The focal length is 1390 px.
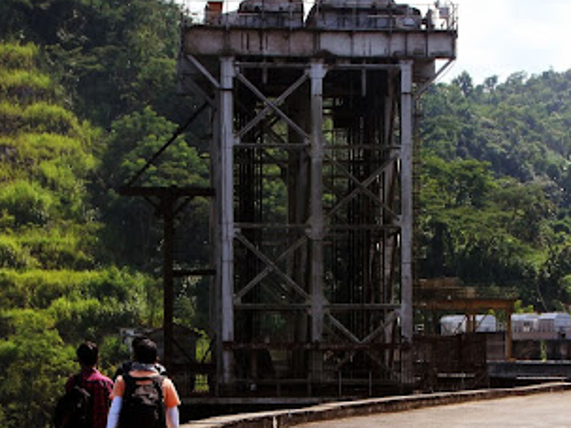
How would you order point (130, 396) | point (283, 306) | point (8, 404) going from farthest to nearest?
point (8, 404) > point (283, 306) > point (130, 396)

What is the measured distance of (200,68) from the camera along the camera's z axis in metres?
42.9

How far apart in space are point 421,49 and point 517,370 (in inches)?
1352

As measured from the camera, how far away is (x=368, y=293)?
150ft

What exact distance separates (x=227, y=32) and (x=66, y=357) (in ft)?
108

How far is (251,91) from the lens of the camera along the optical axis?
44798 mm

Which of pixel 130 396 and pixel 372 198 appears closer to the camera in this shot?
pixel 130 396

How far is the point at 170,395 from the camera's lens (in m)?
11.0

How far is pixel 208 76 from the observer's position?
42794 millimetres

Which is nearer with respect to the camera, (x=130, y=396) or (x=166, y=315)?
(x=130, y=396)

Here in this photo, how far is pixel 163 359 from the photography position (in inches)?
1793

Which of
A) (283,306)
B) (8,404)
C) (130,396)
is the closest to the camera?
(130,396)

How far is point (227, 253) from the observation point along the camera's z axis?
4268 centimetres

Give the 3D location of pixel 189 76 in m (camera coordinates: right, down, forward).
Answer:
(-3.18, -4.55, 46.38)

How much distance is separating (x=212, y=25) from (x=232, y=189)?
5.06 metres

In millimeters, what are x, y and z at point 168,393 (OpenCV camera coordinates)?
(-927, 1420, 10984)

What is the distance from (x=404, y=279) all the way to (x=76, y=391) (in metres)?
31.6

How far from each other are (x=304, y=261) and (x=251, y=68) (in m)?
6.55

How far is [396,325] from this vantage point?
150 feet

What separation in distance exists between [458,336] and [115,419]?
39040 mm

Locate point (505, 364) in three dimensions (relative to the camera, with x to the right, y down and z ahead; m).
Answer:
(11.77, 8.04, 73.36)

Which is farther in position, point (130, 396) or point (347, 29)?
point (347, 29)

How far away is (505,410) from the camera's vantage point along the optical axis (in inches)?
1341
